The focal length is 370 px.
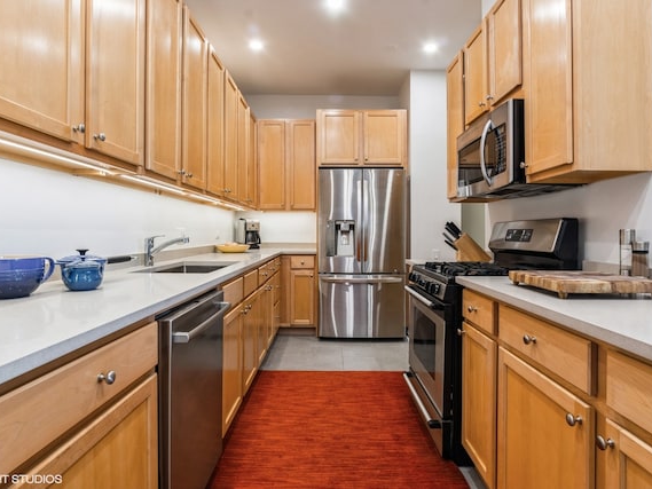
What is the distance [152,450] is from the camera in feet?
3.64

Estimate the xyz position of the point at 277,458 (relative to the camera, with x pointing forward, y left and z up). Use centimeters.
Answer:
(184, 24, -106)

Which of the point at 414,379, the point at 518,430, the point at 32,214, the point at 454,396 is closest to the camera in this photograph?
the point at 518,430

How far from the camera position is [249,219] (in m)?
4.74

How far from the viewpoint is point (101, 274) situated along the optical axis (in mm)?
1370

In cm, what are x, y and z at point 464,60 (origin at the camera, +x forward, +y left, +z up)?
(240, -91, 121)

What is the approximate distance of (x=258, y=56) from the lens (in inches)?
149

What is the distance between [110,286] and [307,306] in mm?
2791

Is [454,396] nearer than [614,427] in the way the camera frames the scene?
No

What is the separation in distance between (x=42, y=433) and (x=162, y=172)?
145cm

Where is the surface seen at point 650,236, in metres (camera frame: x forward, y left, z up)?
(1.33, -1.19, 0.03)

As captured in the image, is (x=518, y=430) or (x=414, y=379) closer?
(x=518, y=430)

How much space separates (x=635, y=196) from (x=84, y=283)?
2.07 m

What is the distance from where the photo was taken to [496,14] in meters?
1.97

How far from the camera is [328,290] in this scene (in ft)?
12.9

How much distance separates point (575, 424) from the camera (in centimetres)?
91

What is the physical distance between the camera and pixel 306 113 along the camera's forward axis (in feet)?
15.8

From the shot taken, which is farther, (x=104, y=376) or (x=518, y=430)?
(x=518, y=430)

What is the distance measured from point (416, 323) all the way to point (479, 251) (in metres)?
0.83

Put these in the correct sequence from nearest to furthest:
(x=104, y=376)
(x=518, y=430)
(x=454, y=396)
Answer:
(x=104, y=376) → (x=518, y=430) → (x=454, y=396)

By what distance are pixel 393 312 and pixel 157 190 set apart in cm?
256

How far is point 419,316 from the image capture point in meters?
2.23

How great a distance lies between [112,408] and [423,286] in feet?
5.29
